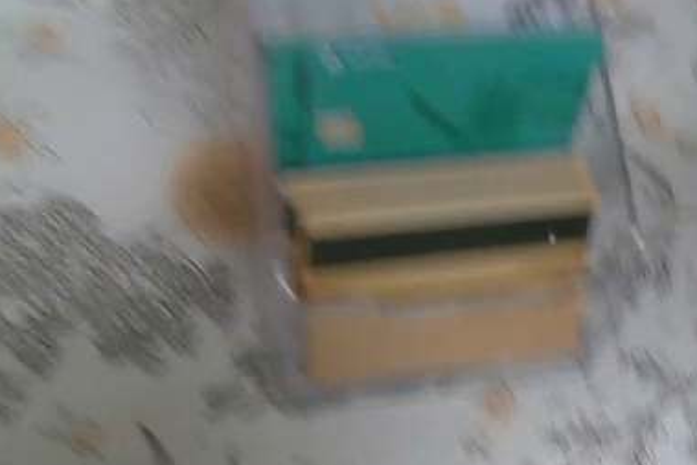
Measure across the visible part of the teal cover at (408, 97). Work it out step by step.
True span ≈ 9.3 cm
Edge pixels: (272, 108), (589, 84)
Span in pixels = √((589 - 272)² + (108 - 84)²) = 318 px
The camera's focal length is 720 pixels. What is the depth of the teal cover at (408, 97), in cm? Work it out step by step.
Distance from the camera = focal length × true span / span in pixels = 720 × 9.3 / 318 = 21.1 cm
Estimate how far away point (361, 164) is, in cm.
21.1
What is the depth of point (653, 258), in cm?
25.3
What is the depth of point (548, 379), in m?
0.234
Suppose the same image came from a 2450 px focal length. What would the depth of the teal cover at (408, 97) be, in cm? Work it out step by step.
Distance from the camera = focal length × true span / span in pixels = 2450 × 9.3 / 318 = 71.7 cm
